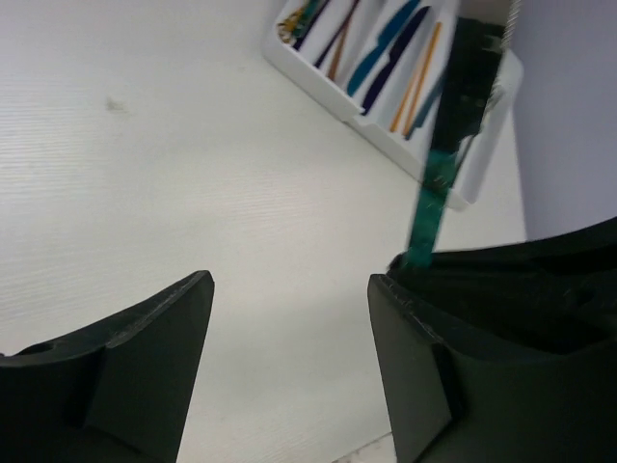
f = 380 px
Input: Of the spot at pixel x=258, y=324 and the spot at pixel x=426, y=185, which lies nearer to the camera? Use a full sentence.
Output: When the spot at pixel x=258, y=324 and the spot at pixel x=426, y=185 are compared by distance to the camera, the closer is the spot at pixel x=426, y=185.
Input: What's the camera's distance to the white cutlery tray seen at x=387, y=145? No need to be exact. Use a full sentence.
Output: The white cutlery tray seen at x=387, y=145 appears at a camera distance of 48 cm.
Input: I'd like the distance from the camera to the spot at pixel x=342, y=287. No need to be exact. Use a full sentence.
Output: The spot at pixel x=342, y=287 lies at roughly 47 cm from the camera.
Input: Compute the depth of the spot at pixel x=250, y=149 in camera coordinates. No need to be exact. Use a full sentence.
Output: Looking through the camera, the spot at pixel x=250, y=149 is about 41 cm away.
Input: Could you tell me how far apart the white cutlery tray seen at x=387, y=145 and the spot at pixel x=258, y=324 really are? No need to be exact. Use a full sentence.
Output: The segment joining the white cutlery tray seen at x=387, y=145 and the spot at pixel x=258, y=324 has a length of 27 cm.
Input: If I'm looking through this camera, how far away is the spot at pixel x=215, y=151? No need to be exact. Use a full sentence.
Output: The range from the camera to the spot at pixel x=215, y=151 is 40 cm.
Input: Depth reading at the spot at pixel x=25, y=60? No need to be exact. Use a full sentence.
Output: The camera is separated from the spot at pixel x=25, y=60 by 32 cm.
